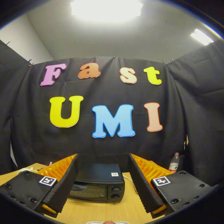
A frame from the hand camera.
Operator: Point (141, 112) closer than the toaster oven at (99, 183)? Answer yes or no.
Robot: No
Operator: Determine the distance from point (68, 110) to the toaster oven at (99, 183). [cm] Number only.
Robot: 66.3
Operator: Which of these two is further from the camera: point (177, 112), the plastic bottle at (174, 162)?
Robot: point (177, 112)
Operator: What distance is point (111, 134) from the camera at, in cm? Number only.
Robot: 74.9
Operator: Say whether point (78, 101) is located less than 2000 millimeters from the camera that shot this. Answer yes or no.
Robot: Yes
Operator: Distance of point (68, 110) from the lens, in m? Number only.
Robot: 0.764
